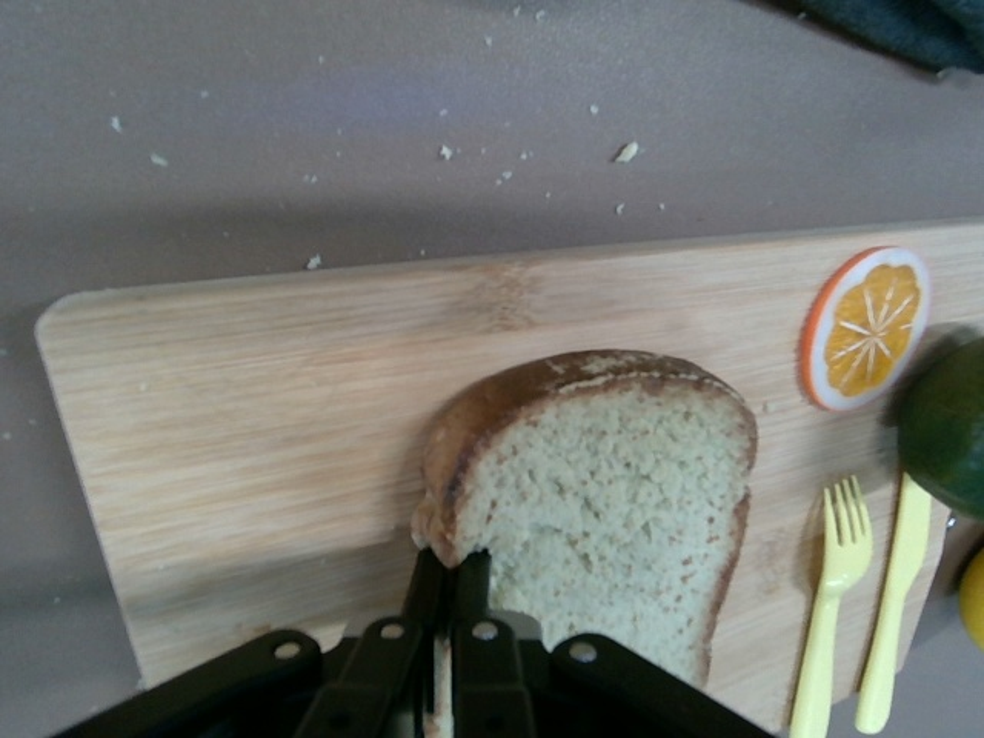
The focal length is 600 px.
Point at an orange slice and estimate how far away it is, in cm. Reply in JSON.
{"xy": [869, 315], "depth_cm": 19.8}
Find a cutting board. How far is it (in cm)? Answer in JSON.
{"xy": [248, 415], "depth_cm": 13.4}
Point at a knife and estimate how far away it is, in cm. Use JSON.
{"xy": [910, 538], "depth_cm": 26.0}
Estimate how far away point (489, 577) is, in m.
0.15
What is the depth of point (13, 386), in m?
0.13
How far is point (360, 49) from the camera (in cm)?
13.2
